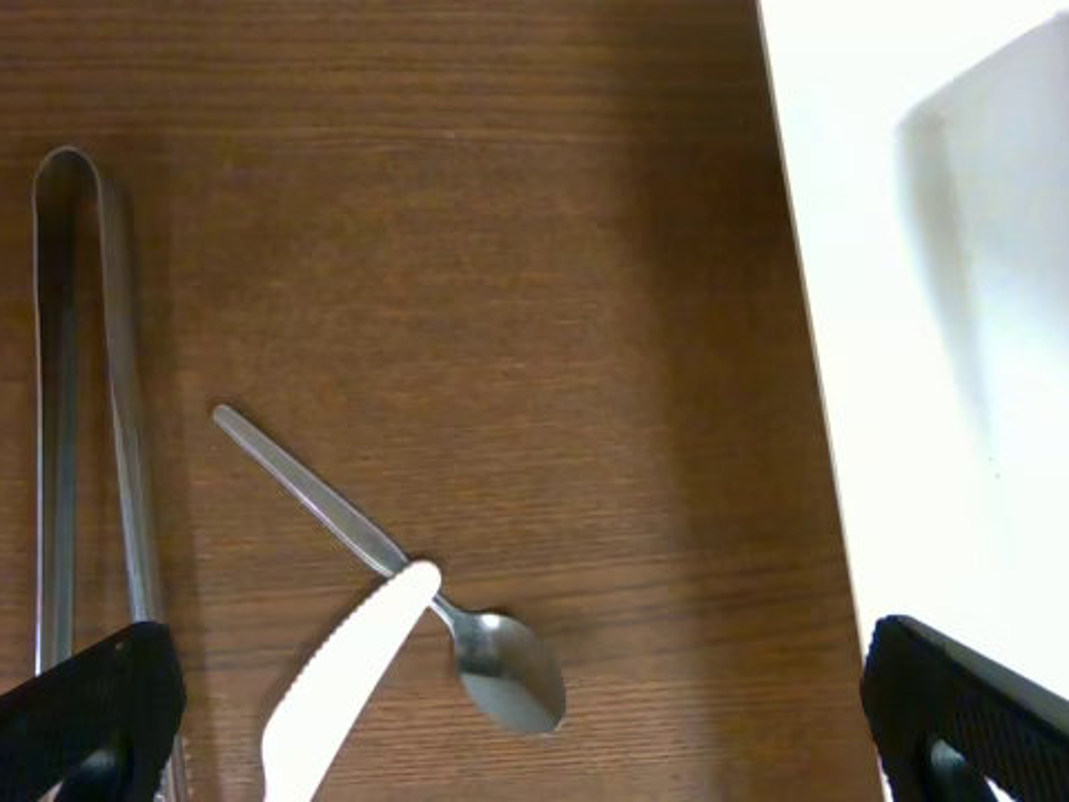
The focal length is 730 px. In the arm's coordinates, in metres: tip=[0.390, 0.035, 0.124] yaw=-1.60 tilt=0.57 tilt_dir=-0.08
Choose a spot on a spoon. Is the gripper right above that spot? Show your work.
Spoon: at (508, 669)
Going straight down, the gripper lands at: (509, 560)
Gap right in the image ≈ 0.000 m
Gap up in the image ≈ -0.030 m
Image right, in the arm's axes = (cos(yaw), sin(yaw)) = (cos(-1.60), sin(-1.60)) = (-0.029, -1.000)
Image up, in the arm's axes = (-sin(yaw), cos(yaw)) = (1.000, -0.029)
Move = gap right · image right + gap up · image up = 0.000 · (-0.029, -1.000) + (-0.030) · (1.000, -0.029) = (-0.030, 0.001) m
New position = tip + move = (0.390, 0.035) + (-0.030, 0.001) = (0.360, 0.036) m
Length of the move = √((-0.030)² + 0.001²) = 0.030 m
Lined up (within 0.02 m)? 0.030 ≥ 0.02, so no
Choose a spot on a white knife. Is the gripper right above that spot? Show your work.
White knife: at (315, 714)
Going straight down, the gripper lands at: (509, 560)
Gap right in the image ≈ -0.059 m
Gap up in the image ≈ -0.046 m
Image right, in the arm's axes = (cos(yaw), sin(yaw)) = (cos(-1.60), sin(-1.60)) = (-0.029, -1.000)
Image up, in the arm's axes = (-sin(yaw), cos(yaw)) = (1.000, -0.029)
Move = gap right · image right + gap up · image up = -0.059 · (-0.029, -1.000) + (-0.046) · (1.000, -0.029) = (-0.044, 0.060) m
New position = tip + move = (0.390, 0.035) + (-0.044, 0.060) = (0.346, 0.095) m
Length of the move = √((-0.044)² + 0.060²) = 0.074 m
Lined up (within 0.02 m)? 0.074 ≥ 0.02, so no
